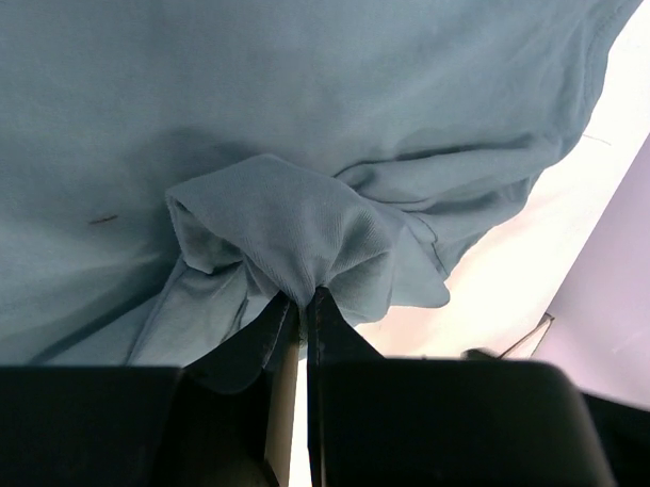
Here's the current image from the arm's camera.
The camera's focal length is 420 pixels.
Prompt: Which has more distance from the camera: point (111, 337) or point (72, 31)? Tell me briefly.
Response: Farther: point (111, 337)

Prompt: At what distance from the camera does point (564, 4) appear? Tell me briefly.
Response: Close to 217 mm.

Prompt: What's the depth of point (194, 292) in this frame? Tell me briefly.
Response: Point (194, 292) sits about 156 mm away.

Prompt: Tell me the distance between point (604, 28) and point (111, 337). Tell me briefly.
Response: Just about 319 mm.

